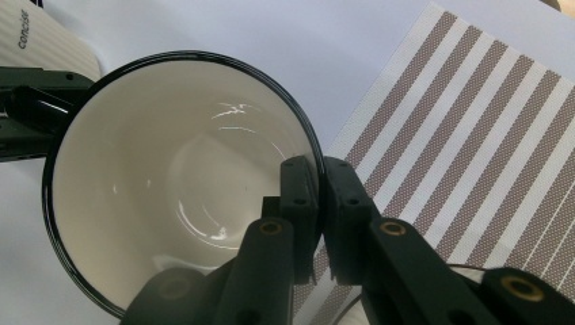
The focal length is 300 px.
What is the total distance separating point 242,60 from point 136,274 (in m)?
0.191

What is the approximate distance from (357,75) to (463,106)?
0.086m

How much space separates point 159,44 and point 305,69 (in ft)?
0.410

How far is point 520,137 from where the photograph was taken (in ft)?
0.735

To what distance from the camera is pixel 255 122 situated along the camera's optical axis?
130 millimetres

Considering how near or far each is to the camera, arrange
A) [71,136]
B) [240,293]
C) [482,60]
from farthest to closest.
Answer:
[482,60], [71,136], [240,293]

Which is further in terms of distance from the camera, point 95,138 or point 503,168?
point 503,168

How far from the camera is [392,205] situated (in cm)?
22.0

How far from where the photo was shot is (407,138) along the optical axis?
0.227 metres

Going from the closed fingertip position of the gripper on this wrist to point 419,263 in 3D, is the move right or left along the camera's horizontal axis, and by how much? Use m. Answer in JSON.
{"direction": "right", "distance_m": 0.017}

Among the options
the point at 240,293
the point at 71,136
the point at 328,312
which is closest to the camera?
the point at 240,293

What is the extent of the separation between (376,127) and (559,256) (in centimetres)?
15.9

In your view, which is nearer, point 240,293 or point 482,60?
point 240,293

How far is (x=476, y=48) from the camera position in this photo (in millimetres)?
235

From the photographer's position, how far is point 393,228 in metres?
0.070

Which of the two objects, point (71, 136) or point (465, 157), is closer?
point (71, 136)

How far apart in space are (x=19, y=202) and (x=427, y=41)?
350 millimetres

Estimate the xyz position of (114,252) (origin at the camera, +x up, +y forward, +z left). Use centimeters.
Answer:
(-2.8, 8.9, 5.2)

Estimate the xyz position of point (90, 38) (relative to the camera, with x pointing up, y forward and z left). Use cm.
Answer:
(10.5, 24.9, 16.7)

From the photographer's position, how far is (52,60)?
192 millimetres

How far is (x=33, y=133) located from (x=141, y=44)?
0.158 metres

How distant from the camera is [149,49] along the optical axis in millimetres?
245

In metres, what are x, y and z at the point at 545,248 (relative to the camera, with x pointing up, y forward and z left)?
(-0.063, 0.212, -0.188)

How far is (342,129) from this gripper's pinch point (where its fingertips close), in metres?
0.126

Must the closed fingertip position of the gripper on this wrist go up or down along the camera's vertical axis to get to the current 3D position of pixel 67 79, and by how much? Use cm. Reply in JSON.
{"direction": "up", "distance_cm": 3.9}

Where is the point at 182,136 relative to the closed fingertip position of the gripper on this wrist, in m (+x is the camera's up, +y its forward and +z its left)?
(0.018, 0.017, 0.055)

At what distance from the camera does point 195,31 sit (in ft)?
0.808
